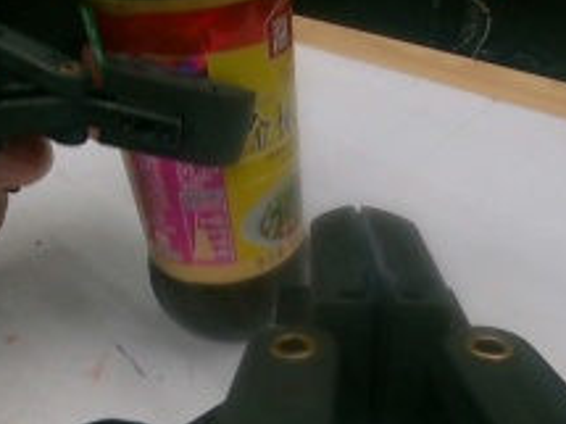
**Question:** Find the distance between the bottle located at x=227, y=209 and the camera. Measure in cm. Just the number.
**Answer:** 18.4

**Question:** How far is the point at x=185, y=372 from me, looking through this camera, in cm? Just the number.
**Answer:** 21.7

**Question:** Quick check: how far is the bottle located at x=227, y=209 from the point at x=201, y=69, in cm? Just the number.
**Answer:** 4.7

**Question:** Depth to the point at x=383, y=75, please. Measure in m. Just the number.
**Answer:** 0.425

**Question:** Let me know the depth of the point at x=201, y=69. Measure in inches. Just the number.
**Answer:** 6.2

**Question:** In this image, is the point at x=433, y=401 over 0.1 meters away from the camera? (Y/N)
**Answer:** N.

